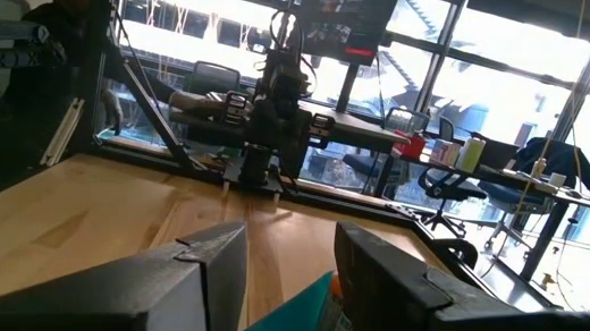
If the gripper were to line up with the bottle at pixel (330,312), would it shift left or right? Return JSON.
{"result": "right"}
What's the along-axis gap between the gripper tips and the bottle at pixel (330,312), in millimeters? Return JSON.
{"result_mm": 196}
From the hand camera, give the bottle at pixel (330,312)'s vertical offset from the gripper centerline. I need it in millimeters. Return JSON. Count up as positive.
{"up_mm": -203}
